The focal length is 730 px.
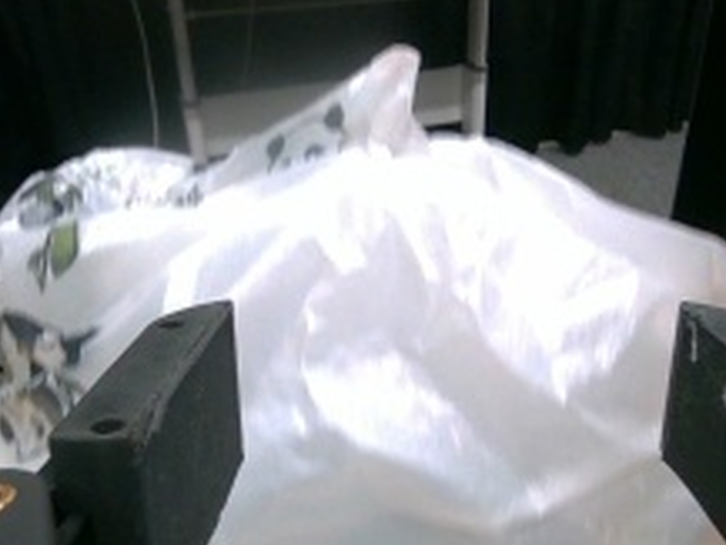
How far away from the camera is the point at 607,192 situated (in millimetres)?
2138

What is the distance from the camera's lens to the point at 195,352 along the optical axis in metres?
0.088

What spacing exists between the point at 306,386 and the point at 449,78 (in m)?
1.825

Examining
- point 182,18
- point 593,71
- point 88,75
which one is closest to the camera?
point 182,18

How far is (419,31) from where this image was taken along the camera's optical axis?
6.288 feet

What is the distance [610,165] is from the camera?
2286mm

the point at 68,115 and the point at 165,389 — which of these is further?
the point at 68,115

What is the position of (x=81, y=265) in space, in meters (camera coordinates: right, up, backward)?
(-0.082, 0.002, -0.214)

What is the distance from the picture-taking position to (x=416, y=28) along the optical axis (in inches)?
75.24

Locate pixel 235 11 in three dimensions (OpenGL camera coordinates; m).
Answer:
(-0.301, 0.618, -1.772)

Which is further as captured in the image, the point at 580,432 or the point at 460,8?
the point at 460,8

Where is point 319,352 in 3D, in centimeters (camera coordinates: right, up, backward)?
(-1.0, -1.9, -17.1)

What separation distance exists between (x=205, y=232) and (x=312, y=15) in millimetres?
1773

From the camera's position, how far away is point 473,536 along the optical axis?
0.172 m

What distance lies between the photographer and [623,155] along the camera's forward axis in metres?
2.351

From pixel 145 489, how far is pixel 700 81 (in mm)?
1437

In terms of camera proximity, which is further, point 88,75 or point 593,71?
point 593,71

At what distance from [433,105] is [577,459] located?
1.817 m

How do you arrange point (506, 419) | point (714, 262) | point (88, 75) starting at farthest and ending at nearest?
point (88, 75) → point (714, 262) → point (506, 419)

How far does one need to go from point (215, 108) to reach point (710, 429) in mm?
1758

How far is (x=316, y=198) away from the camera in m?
0.182

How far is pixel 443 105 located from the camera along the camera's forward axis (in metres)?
1.928

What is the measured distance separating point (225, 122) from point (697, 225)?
1.089 meters
